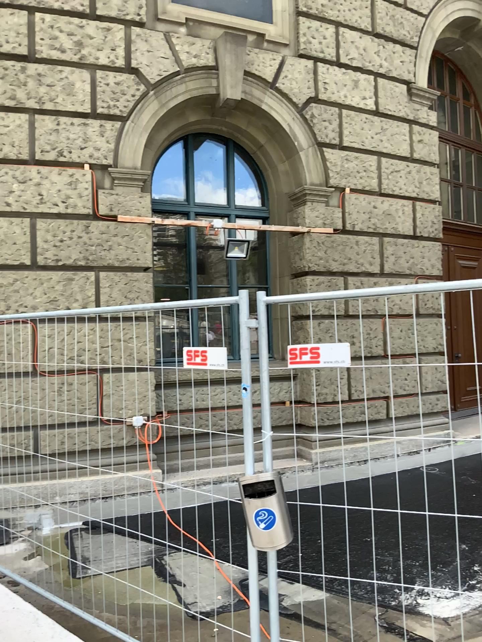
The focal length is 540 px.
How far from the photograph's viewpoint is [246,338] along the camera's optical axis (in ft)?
7.67

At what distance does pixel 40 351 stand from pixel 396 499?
2361mm

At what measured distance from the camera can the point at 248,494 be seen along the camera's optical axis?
2.17 m

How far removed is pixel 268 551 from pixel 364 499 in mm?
456

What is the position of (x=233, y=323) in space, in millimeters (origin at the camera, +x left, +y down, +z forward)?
(38, 19, 2377)

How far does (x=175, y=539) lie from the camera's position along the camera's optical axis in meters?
4.30

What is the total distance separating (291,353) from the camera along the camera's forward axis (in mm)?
2344

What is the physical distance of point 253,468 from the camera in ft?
7.60

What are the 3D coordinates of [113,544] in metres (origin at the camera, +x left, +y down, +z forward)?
(1.02, 1.77, 4.22)

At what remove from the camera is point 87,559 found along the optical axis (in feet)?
13.7

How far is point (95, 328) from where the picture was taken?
3.23m

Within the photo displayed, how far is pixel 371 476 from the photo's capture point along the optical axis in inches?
86.7

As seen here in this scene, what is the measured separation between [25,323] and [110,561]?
203 cm

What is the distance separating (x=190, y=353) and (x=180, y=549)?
2368mm

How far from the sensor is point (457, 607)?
9.57 feet

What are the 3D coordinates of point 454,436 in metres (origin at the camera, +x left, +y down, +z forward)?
(-0.83, 0.46, 2.09)
